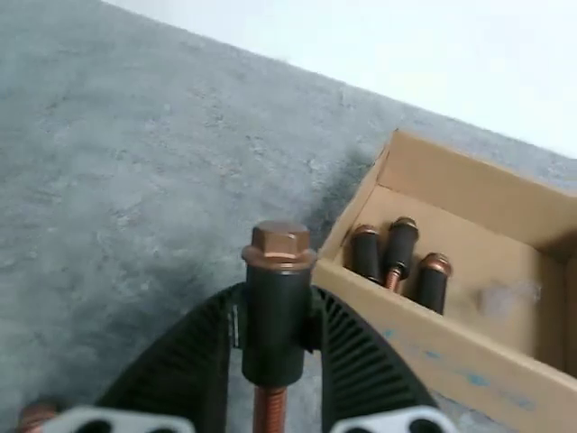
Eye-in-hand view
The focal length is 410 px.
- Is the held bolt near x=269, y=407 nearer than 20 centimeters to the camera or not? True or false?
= True.
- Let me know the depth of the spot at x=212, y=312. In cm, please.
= 10.8
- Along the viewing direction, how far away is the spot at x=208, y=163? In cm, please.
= 30.8
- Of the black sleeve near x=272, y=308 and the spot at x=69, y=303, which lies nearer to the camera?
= black sleeve near x=272, y=308
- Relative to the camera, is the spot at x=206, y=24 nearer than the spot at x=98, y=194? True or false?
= False.
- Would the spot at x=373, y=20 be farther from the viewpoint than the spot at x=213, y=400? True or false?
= True.
